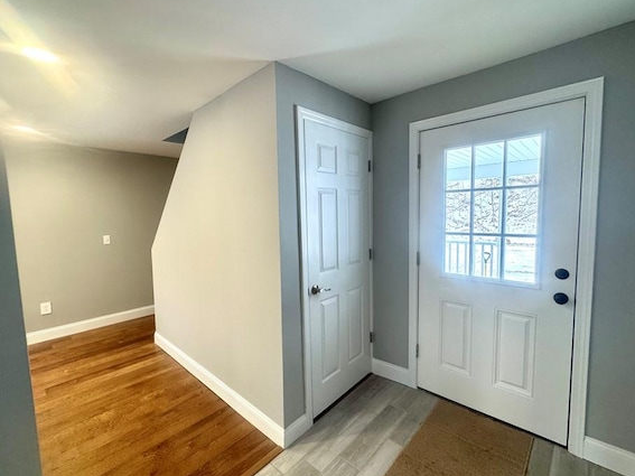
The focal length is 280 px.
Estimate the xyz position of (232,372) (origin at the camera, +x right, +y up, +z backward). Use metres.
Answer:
(-0.64, -1.00, -2.11)

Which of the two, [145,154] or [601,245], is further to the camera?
[145,154]

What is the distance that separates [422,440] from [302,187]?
171 centimetres

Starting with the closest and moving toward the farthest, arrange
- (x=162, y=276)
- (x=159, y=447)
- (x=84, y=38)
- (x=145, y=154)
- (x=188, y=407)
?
(x=84, y=38) < (x=159, y=447) < (x=188, y=407) < (x=162, y=276) < (x=145, y=154)

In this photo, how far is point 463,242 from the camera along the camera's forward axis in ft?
6.37

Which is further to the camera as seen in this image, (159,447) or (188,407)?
(188,407)

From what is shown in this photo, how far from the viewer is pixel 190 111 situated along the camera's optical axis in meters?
2.34

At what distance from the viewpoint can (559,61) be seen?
155 centimetres

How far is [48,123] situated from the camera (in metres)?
2.51

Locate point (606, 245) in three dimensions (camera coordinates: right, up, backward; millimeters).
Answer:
(1485, -39, -1483)

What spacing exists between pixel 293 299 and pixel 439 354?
120 cm

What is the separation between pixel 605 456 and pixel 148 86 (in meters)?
3.45

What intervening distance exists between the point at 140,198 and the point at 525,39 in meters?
4.28

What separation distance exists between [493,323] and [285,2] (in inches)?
82.8

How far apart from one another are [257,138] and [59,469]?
2.19 m

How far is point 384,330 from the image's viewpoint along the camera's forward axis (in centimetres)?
236

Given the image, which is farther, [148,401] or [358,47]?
[148,401]

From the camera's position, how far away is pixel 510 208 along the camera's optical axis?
1.75 m

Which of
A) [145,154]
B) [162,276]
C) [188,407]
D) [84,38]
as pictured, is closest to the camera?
[84,38]

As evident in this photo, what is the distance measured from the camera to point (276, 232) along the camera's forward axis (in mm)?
1660

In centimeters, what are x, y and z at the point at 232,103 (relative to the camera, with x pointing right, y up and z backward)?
(-58, 92, -192)

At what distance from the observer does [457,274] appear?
6.51 ft

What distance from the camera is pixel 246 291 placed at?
6.26 ft
